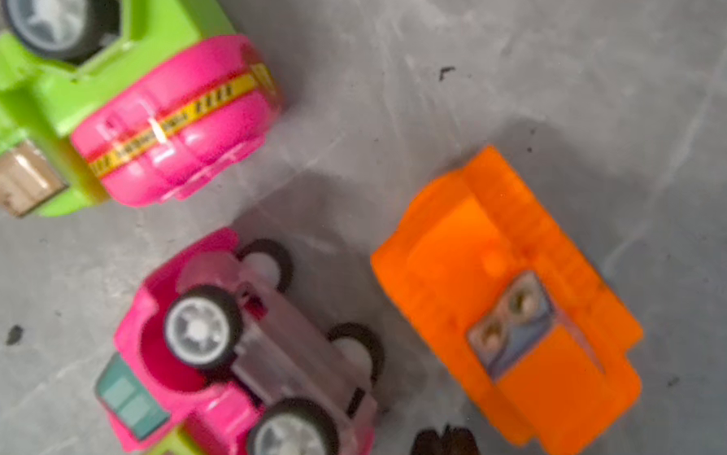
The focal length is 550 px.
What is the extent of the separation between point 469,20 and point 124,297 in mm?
86

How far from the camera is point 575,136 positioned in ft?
0.32

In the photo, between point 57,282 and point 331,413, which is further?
point 57,282

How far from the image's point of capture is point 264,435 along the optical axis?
8.8cm

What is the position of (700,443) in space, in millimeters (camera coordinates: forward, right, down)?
(105, 67, 39)

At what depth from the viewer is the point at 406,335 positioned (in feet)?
0.37

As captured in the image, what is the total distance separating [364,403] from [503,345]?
0.03 metres

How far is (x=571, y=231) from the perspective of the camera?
10.2 cm

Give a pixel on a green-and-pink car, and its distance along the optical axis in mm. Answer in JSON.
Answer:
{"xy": [77, 95], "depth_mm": 88}

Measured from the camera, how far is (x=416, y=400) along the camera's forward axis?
0.373ft

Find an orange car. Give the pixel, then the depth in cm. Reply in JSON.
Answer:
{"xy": [512, 304], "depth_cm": 7.9}

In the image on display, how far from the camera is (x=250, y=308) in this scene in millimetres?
98

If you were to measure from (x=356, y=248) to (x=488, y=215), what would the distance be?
0.04 meters

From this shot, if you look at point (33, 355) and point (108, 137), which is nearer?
point (108, 137)

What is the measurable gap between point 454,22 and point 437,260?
1.73 inches

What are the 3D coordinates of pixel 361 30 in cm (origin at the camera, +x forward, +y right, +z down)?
(10.2, 0.0, -3.5)

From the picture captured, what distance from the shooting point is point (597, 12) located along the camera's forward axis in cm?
9.4

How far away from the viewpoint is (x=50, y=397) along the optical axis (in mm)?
128

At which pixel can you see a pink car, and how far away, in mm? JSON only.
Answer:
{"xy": [246, 374], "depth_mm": 89}

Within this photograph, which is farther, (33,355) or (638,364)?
(33,355)
